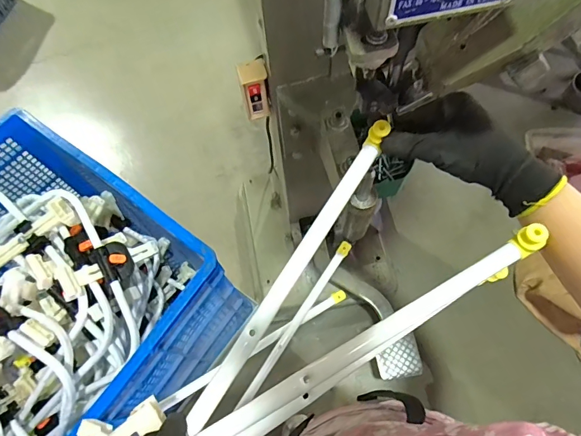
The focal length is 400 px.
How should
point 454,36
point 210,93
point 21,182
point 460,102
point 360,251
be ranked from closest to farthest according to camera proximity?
point 454,36 < point 460,102 < point 21,182 < point 360,251 < point 210,93

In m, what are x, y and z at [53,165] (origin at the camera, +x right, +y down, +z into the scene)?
(-0.671, -0.148, 1.139)

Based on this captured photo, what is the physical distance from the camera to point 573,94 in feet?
5.521

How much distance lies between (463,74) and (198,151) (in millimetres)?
1504

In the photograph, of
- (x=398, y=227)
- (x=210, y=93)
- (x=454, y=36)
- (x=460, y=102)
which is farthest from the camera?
(x=210, y=93)

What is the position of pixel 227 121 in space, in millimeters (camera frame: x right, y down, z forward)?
(-275, -424, 1759)

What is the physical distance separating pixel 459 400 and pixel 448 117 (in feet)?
3.921

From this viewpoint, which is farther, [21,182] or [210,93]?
[210,93]

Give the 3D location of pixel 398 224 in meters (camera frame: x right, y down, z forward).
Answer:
(0.403, 0.024, 1.497)

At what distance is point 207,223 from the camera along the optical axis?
5.002 ft

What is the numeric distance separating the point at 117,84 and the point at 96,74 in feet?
0.584

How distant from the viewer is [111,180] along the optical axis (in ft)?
2.911

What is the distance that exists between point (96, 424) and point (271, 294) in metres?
0.333

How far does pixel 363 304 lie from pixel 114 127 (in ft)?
4.172

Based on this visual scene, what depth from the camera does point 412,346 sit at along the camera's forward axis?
116.5cm

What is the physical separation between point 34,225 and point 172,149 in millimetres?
916

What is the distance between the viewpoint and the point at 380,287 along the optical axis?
1328 millimetres

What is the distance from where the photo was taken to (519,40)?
0.809 ft

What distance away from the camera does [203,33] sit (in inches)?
77.64

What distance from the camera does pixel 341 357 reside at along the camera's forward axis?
329 millimetres

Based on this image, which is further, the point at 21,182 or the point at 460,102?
the point at 21,182

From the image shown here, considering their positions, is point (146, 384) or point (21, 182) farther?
point (21, 182)

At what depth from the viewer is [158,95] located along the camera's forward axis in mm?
1850
